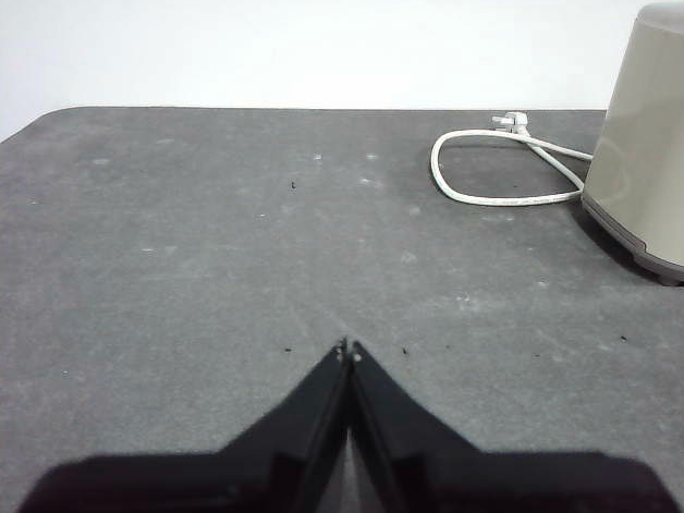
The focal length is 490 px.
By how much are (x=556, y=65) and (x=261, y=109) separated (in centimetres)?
44.8

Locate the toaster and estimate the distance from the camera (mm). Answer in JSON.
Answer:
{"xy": [650, 138], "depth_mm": 355}

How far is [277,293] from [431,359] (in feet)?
0.395

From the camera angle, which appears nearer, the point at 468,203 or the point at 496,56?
the point at 468,203

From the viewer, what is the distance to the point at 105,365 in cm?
29.4

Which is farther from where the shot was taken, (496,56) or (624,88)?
(496,56)

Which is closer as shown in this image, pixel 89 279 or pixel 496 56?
pixel 89 279

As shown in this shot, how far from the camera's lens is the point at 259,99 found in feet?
2.429

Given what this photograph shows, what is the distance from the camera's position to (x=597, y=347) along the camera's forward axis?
31.4 cm

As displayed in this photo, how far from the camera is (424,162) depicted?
0.575 metres

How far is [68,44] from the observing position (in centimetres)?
67.7

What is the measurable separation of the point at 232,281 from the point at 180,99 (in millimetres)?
467

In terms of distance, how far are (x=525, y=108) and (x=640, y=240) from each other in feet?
1.551

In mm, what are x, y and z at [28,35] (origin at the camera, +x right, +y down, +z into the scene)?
(-419, -296, 667)

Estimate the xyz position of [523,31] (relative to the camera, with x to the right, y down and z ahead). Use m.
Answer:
(0.262, -0.327, 0.717)

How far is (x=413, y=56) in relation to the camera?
72.4 centimetres

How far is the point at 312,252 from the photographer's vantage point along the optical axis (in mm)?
404

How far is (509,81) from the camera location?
75.7cm
